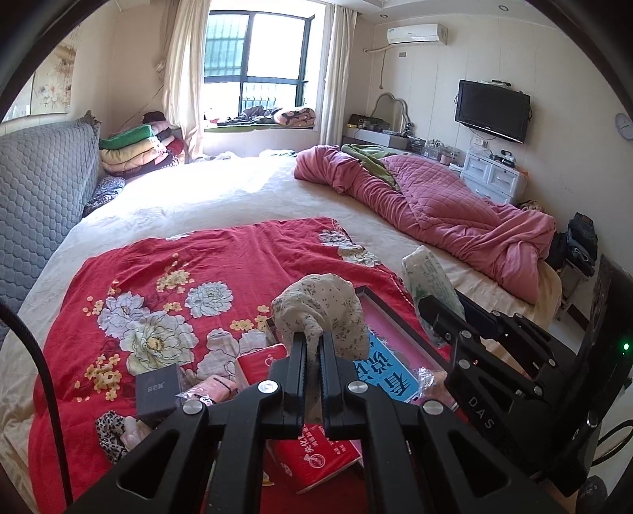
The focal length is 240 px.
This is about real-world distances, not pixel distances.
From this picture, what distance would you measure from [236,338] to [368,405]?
14.44 inches

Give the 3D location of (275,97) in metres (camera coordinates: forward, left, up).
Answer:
(2.879, 0.577, 2.689)

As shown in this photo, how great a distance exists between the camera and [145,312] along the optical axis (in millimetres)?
424

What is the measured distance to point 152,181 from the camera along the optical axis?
1.150 meters

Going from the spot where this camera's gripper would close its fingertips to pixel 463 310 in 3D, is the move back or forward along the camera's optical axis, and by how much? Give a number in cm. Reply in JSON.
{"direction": "forward", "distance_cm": 2.7}

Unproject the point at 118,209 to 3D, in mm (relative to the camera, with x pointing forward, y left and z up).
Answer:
(825, 905, 312)

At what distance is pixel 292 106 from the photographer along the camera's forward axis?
307.6 centimetres

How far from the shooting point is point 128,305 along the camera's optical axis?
1.410 feet

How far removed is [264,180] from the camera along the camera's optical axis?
1.175 m

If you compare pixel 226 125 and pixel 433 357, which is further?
pixel 226 125

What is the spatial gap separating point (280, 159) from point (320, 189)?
749mm

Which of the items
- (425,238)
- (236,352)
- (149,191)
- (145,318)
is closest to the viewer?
(236,352)

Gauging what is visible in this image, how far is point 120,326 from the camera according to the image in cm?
37.9

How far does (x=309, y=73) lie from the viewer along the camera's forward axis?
8.674ft

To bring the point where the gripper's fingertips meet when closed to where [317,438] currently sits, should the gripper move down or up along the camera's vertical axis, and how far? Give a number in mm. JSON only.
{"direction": "down", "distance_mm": 132}

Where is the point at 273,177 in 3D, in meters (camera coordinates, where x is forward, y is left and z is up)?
(1.218, 0.218, 0.531)

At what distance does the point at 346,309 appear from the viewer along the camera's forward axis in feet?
0.482

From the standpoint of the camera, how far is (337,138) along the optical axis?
2.783 metres

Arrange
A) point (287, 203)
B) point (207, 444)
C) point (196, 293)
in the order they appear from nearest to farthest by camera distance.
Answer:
point (207, 444)
point (196, 293)
point (287, 203)

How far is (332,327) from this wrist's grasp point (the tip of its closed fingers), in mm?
16

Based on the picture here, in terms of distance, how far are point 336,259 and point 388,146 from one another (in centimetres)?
236.1

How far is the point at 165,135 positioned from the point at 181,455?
2.588 metres

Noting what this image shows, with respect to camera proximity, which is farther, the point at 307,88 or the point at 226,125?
the point at 307,88

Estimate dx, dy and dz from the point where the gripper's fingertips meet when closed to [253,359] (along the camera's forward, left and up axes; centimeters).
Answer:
(14.9, 7.4, -6.8)

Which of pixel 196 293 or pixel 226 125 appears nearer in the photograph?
pixel 196 293

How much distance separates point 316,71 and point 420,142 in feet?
5.612

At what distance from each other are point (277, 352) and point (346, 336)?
173 millimetres
